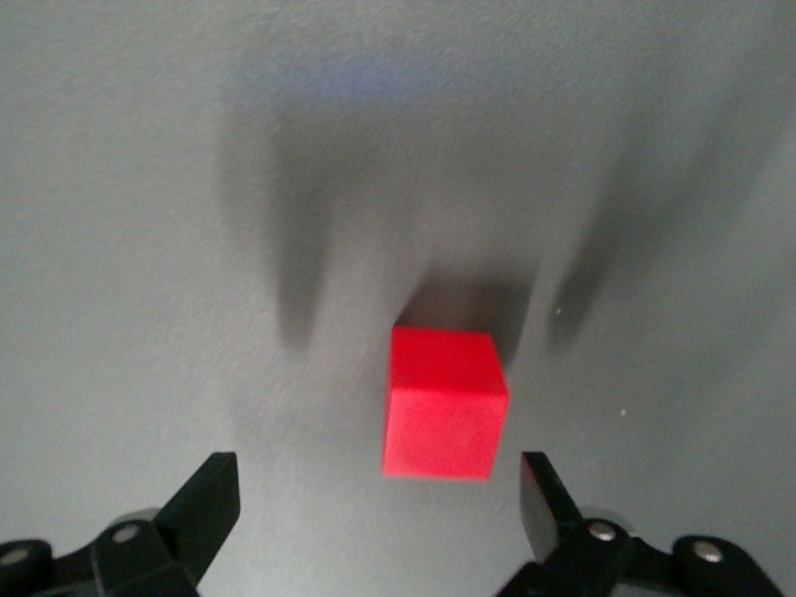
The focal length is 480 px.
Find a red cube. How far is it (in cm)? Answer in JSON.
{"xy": [445, 392], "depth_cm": 14.0}
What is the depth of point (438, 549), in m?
0.23
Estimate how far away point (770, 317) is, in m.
0.17
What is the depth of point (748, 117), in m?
0.14
